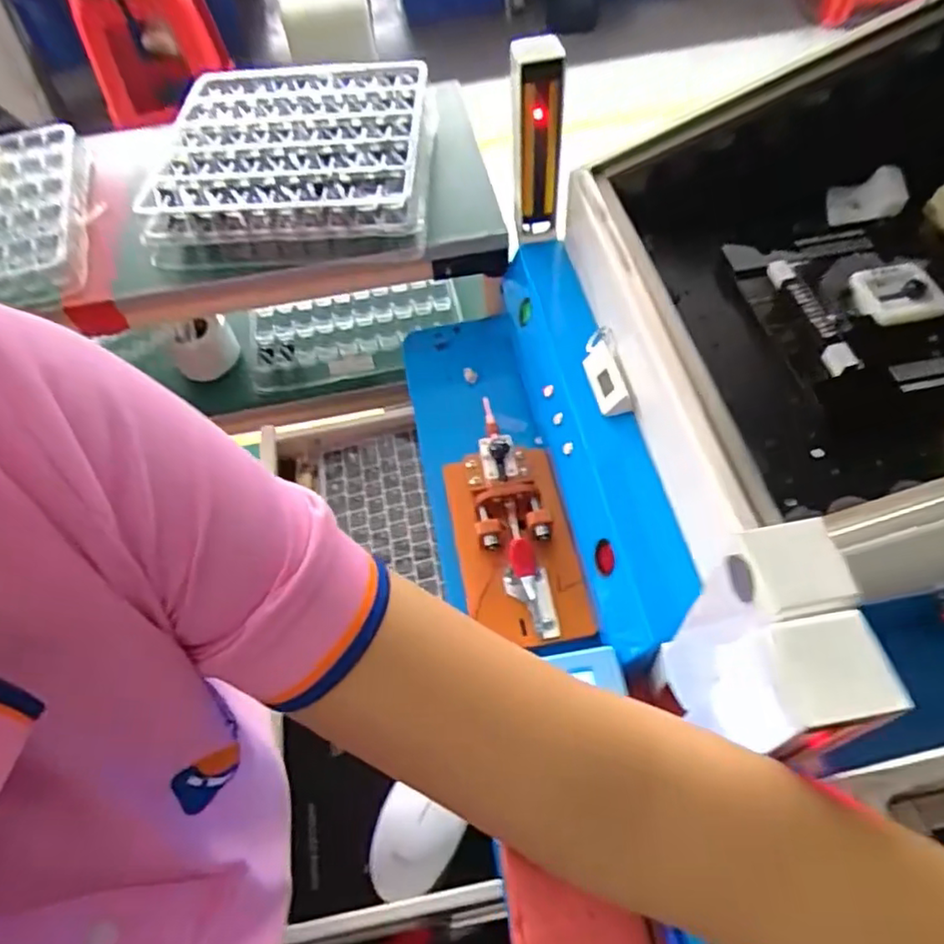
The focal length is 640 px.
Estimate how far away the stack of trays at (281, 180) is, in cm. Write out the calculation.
Edges: (132, 210), (422, 189)
Real span ≈ 28.7 cm
Span in the image = √((422 − 132)² + (210 − 189)²) = 291 px
Distance from the camera = focal length × real span ÷ span in the image = 640 × 28.7 ÷ 291 = 63.1 cm
